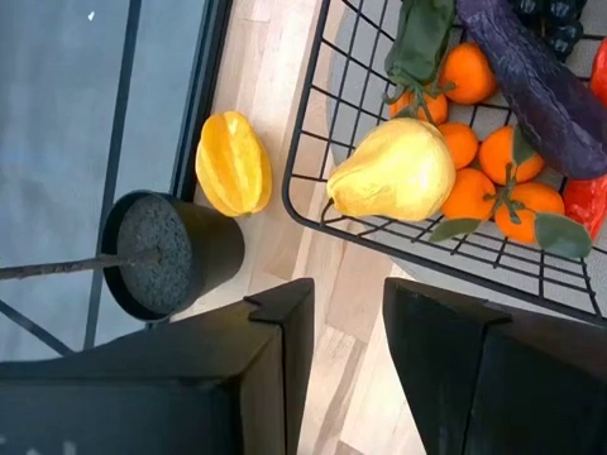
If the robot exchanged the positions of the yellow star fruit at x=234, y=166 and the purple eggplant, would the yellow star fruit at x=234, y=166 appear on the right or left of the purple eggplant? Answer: right
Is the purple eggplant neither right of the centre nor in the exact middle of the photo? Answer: no
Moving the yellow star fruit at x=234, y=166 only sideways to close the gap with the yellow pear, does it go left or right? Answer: right
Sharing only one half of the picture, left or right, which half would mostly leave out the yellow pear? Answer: left
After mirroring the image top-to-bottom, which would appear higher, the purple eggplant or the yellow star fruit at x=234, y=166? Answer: the yellow star fruit
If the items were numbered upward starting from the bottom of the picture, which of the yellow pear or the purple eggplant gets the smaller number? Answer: the yellow pear
